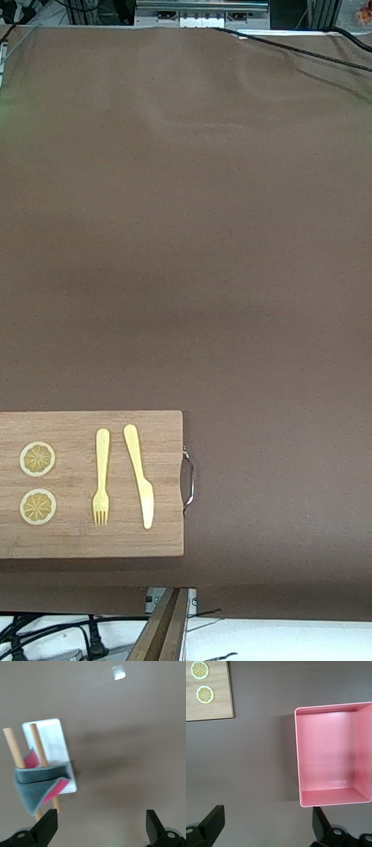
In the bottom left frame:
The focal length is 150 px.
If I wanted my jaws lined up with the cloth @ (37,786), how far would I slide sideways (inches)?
Roughly 6 in to the left.

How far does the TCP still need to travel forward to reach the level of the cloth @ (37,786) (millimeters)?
174 mm in the pointing direction.

